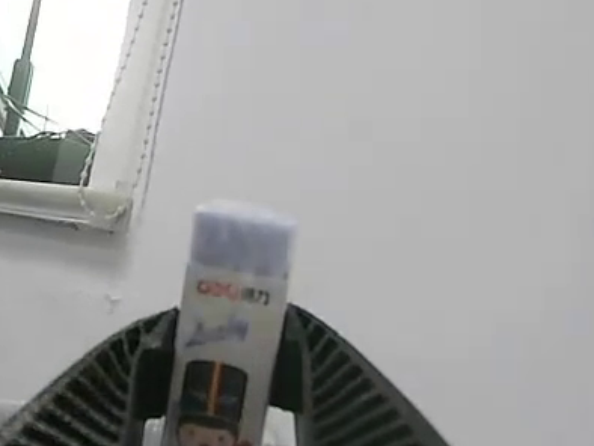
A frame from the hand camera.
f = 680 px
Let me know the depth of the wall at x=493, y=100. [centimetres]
~43.5 cm
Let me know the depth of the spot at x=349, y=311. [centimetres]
~46.9 cm
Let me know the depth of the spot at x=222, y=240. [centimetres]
~11.9 cm
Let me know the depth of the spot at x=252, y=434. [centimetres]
~12.3 cm
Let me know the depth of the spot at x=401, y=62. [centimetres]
~47.4 cm
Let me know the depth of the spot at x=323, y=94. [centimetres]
~50.6 cm
